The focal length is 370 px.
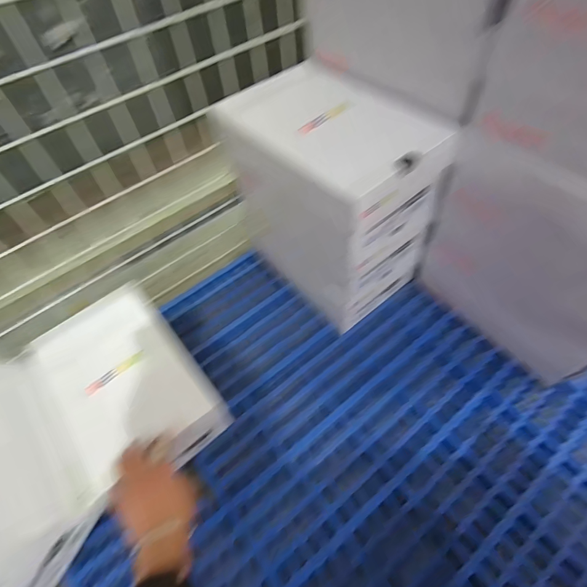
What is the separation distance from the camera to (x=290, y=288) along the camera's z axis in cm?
75.7

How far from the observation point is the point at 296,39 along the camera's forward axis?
59.1 centimetres

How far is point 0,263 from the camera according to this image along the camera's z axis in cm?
52.4

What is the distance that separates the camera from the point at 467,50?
0.393m

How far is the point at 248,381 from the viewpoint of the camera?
27.33 inches

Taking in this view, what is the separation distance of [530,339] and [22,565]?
766mm

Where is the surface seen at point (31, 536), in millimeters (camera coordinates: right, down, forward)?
(-317, 294, 446)

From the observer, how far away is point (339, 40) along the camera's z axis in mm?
582

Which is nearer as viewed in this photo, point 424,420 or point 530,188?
point 530,188

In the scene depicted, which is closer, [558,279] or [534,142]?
[534,142]

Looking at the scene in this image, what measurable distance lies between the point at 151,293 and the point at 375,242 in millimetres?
462

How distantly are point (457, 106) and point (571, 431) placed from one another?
519 millimetres

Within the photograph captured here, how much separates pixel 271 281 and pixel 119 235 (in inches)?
12.72

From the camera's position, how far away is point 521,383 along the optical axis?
25.34 inches

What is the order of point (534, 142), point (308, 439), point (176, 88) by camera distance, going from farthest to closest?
point (308, 439) → point (176, 88) → point (534, 142)

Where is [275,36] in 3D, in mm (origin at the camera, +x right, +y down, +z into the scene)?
(-28, -396, 568)

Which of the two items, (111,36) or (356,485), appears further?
(356,485)

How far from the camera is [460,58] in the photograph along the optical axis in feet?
1.327

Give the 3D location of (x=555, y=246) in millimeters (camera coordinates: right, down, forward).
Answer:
(330, -59, 466)

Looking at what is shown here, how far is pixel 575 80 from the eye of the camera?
352mm

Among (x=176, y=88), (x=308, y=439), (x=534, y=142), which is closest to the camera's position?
(x=534, y=142)

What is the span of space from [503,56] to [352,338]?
1.613ft

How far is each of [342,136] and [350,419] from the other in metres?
0.449
